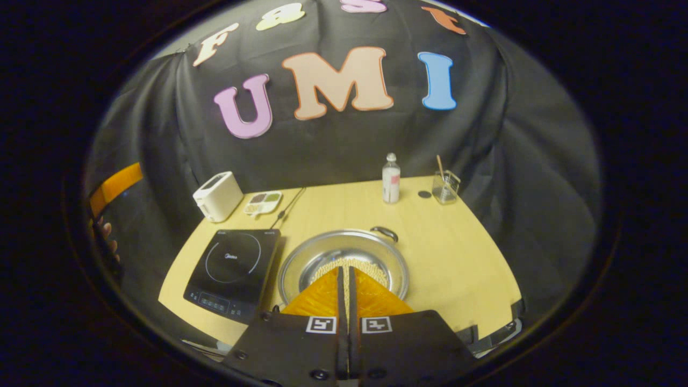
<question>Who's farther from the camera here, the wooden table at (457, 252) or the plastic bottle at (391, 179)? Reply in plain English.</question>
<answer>The plastic bottle.</answer>
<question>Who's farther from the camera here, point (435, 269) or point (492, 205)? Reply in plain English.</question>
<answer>Point (492, 205).</answer>
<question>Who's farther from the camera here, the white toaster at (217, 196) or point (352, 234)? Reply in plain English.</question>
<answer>The white toaster at (217, 196).</answer>
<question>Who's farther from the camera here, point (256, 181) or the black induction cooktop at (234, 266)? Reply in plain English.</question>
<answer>Point (256, 181).</answer>
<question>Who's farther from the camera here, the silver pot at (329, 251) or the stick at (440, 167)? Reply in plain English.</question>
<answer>The stick.</answer>
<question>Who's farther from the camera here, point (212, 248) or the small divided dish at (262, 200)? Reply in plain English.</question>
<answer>The small divided dish at (262, 200).</answer>
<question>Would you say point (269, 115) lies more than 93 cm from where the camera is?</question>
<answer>no</answer>
